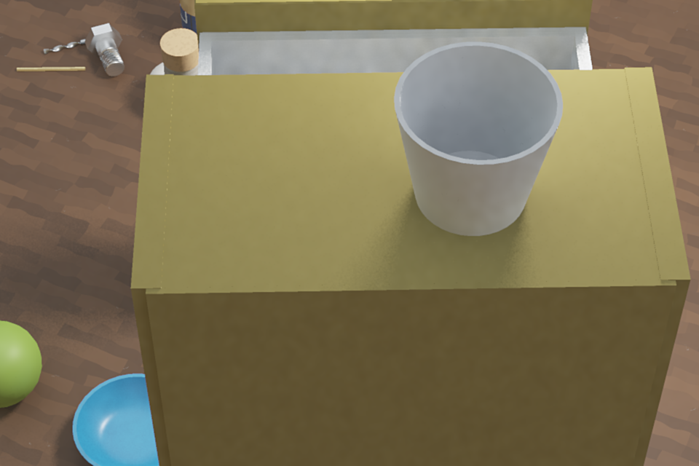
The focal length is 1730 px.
Q: What is the Euclidean distance between the cup at (475, 124) and the bowl at (116, 424) (centimetres)?
A: 58.2cm
Q: If you measured from the camera, would pixel (265, 84) or the bolt at (106, 48) be closer?
A: pixel (265, 84)
Q: What's the distance from my viewpoint to the bowl at (116, 424) (centimetres)?
A: 146.4cm
